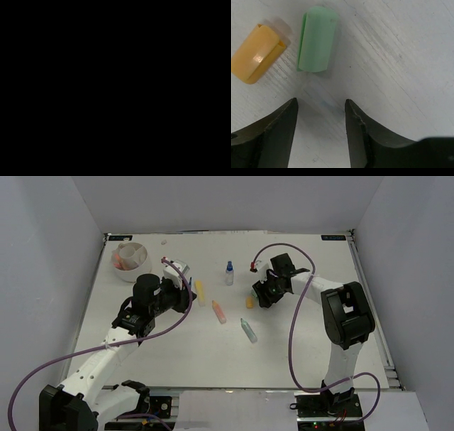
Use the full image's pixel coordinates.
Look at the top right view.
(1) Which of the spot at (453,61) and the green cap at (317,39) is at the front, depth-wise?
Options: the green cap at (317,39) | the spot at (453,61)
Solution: the green cap at (317,39)
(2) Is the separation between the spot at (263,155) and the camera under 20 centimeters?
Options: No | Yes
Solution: Yes
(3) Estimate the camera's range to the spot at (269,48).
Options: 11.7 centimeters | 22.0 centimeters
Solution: 11.7 centimeters
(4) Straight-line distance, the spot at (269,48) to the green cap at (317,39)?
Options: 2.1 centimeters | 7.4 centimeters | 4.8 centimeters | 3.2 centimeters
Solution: 3.2 centimeters
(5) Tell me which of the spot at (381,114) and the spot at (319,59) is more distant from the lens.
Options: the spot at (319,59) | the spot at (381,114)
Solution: the spot at (381,114)
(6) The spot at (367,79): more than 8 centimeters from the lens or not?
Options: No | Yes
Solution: Yes
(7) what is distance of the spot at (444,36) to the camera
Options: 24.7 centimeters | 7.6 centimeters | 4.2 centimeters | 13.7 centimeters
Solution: 13.7 centimeters
